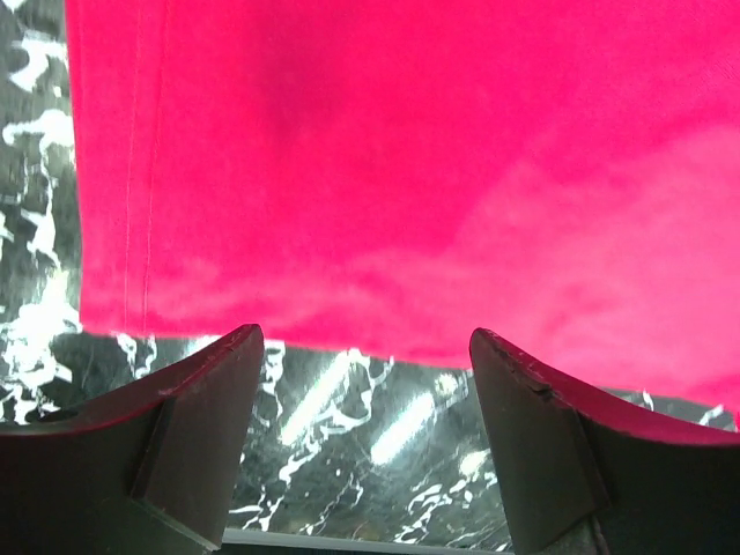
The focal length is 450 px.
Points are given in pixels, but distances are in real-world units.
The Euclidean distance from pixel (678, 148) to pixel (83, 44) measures 20.0 centimeters.
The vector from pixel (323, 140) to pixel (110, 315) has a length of 10.9 centimeters.
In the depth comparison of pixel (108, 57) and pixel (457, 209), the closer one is pixel (108, 57).
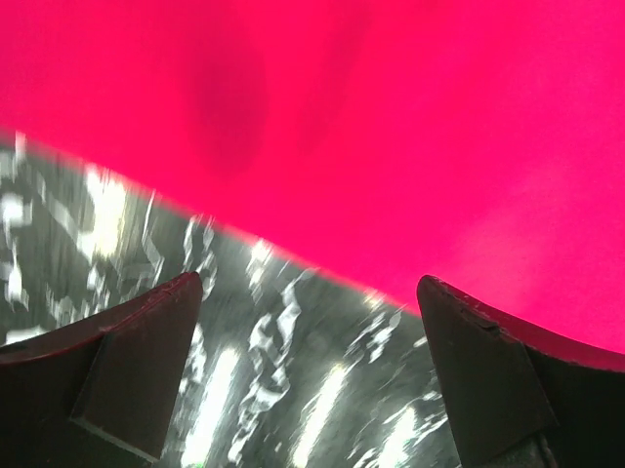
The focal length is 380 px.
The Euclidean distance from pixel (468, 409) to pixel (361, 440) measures 22.2 centimeters.
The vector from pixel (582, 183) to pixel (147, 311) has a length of 24.9 centimeters.
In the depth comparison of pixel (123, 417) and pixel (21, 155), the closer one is pixel (123, 417).
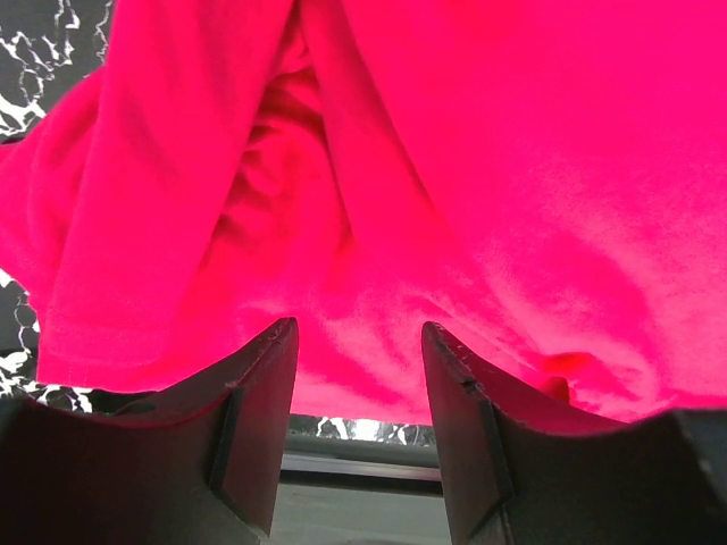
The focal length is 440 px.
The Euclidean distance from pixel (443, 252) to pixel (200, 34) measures 11.4 centimeters.
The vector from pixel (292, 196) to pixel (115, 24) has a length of 7.8 centimeters.
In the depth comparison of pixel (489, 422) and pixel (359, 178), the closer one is pixel (489, 422).
